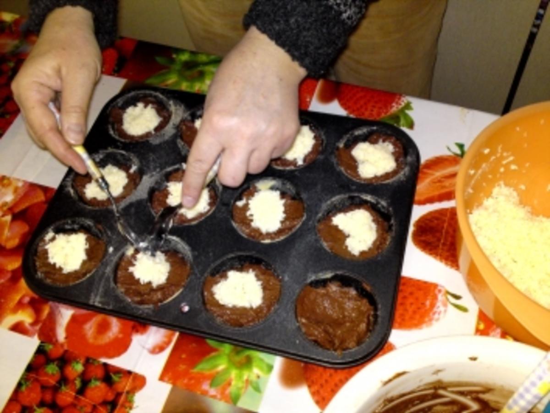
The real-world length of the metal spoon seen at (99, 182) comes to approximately 158 mm.
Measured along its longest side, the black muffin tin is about 338 mm.
